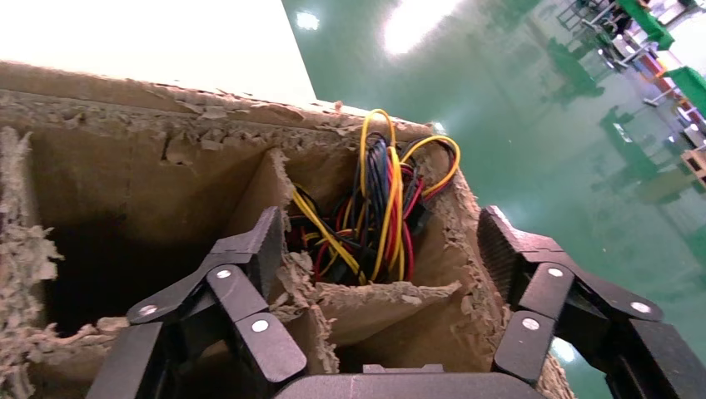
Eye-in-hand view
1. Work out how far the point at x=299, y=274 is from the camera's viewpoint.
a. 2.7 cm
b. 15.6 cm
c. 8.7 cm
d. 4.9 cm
b
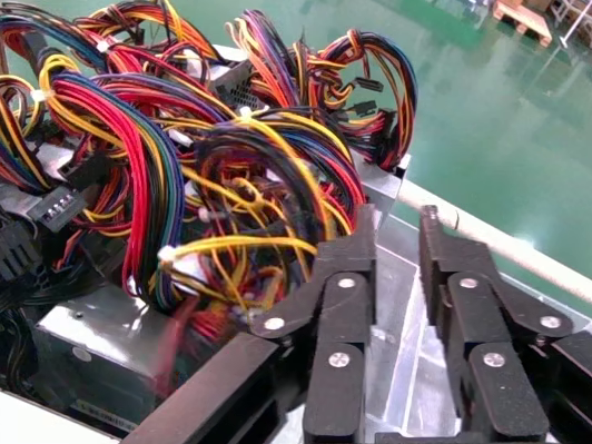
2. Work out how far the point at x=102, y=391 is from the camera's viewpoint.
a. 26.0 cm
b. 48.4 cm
a
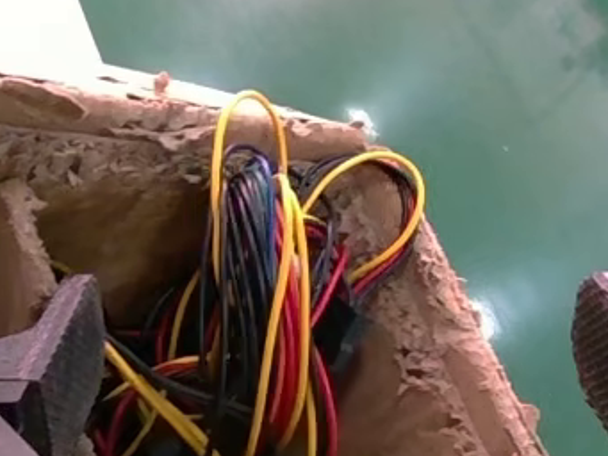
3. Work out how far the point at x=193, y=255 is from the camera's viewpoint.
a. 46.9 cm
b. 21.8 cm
b
